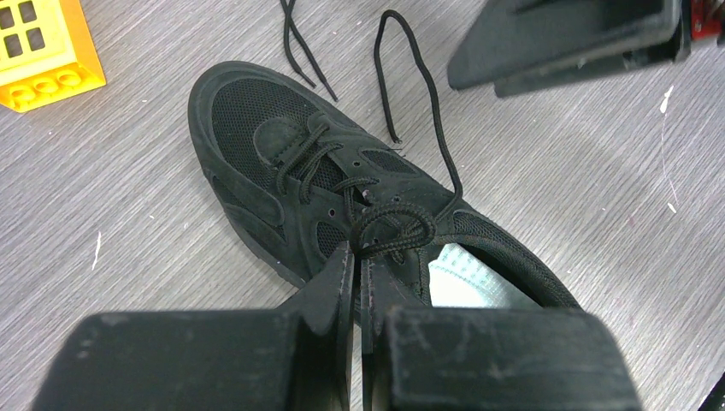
Looking at the frame, which way is the shoe @ (310, 181) from the yellow toy block @ (51, 70), up or down?
Answer:
down
As pictured, is the yellow toy block @ (51, 70) to the left or the right of the gripper fingers?
Answer:
left
Gripper needs to line up with the shoe @ (310, 181). Right or left?
Answer:
left
Would the gripper's fingertips stop short of the shoe @ (310, 181) on a forward move of 0.083 meters? Yes or no?
Answer:
No.
